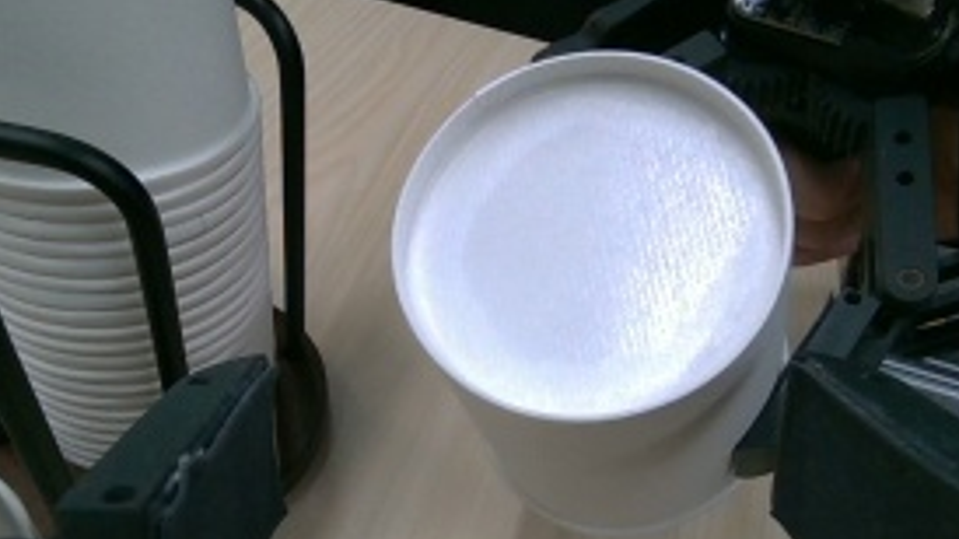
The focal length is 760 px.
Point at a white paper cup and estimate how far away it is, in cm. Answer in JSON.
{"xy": [593, 222], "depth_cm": 10.8}
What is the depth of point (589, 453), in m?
0.111
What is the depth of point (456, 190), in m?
0.114
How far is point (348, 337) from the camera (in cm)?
28.7
